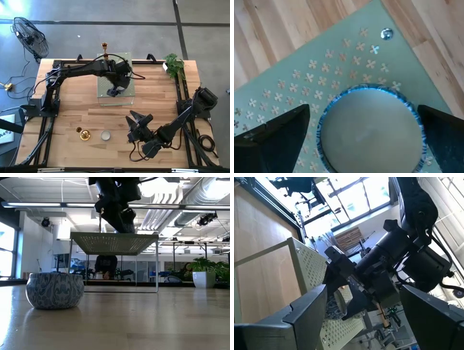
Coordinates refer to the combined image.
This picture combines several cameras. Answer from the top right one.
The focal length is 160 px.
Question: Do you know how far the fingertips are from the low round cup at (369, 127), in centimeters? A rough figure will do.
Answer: 1

